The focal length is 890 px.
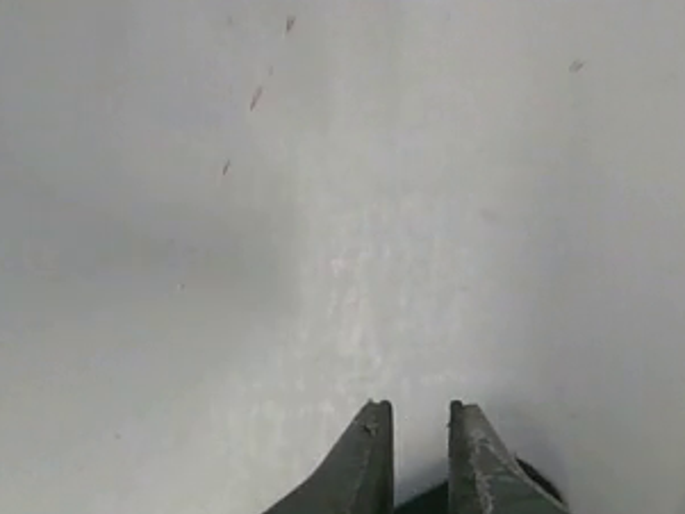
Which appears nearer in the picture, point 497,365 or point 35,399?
point 35,399

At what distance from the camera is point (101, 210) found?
171 millimetres

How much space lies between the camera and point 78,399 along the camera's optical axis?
0.18 meters

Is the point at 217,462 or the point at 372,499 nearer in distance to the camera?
the point at 372,499

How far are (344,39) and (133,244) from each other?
0.06 metres

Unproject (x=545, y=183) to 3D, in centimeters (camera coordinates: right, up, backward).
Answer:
(4.6, 1.7, -19.9)

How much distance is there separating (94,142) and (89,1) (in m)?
0.02

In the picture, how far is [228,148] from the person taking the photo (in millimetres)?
176

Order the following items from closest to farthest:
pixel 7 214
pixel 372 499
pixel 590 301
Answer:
pixel 372 499
pixel 7 214
pixel 590 301

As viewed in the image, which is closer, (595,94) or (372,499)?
(372,499)

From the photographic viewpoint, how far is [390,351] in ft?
0.64

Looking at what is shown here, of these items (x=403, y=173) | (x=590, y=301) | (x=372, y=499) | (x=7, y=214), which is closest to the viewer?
(x=372, y=499)

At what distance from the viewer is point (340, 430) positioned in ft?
0.65

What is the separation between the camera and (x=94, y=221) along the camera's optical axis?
0.562ft

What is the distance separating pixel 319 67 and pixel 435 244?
45 millimetres

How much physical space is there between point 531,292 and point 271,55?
79mm

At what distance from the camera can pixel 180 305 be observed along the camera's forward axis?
0.589 ft

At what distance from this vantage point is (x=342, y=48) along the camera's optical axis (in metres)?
0.18

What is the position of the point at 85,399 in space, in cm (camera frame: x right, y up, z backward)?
(-5.0, -2.8, -17.8)

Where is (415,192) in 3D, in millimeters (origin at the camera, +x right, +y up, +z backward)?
(16, 14, -190)

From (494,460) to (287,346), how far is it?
0.275 feet

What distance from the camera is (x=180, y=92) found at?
0.562ft

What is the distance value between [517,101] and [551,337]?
2.24 inches
